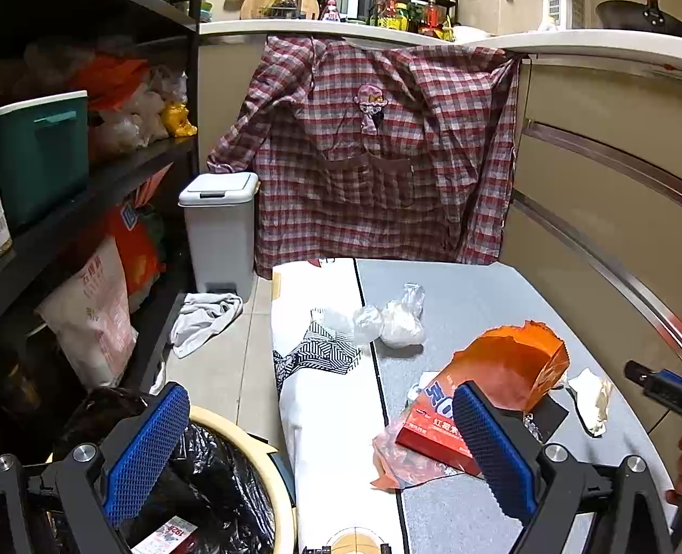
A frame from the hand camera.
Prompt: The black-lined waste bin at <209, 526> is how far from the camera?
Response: It's roughly 26.2 centimeters from the lens.

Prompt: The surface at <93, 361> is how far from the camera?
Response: It's roughly 44.4 centimeters from the lens.

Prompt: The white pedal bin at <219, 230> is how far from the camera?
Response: It's roughly 82.6 centimeters from the lens.

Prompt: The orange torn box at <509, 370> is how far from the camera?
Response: It's roughly 30.7 centimeters from the lens.

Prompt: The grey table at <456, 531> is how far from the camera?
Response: It's roughly 21.0 centimeters from the lens.

